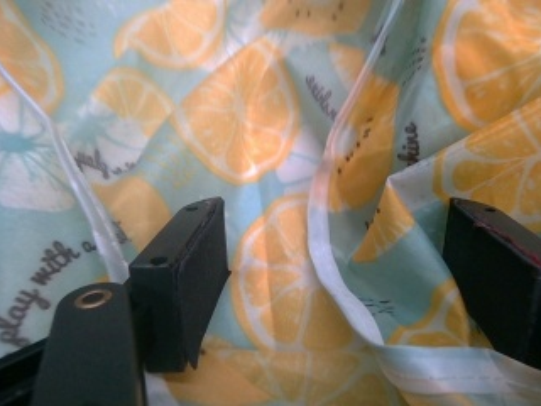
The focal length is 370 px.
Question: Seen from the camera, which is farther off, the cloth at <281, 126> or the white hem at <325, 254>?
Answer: cloth

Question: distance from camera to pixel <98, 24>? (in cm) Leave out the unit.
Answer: 13.5

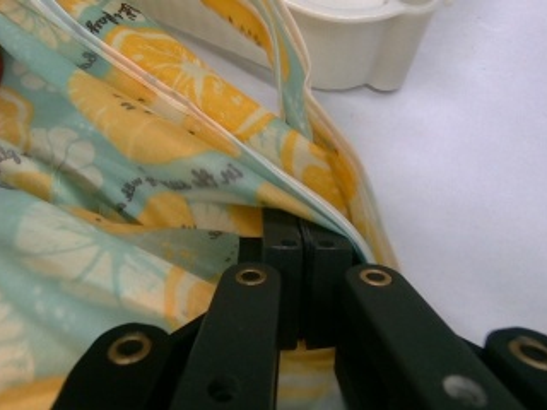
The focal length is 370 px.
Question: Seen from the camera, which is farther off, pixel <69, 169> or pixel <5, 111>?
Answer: pixel <5, 111>

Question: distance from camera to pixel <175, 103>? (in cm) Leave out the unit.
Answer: 10.5

